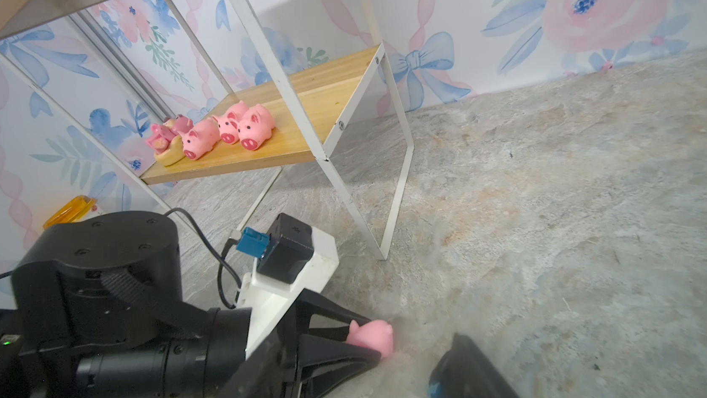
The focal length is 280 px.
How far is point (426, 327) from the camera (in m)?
0.265
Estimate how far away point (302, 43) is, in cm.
55.9
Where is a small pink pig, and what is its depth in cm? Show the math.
Position in the image: (374, 335)
Edges: (349, 325), (393, 344)
Apparent size = √((393 - 349)² + (344 - 325)²) = 48 px
Real size ≈ 4.3 cm
Distance from the camera = focal length × real size / apparent size = 280 × 4.3 / 48 = 25.1 cm
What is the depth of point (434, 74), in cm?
52.6
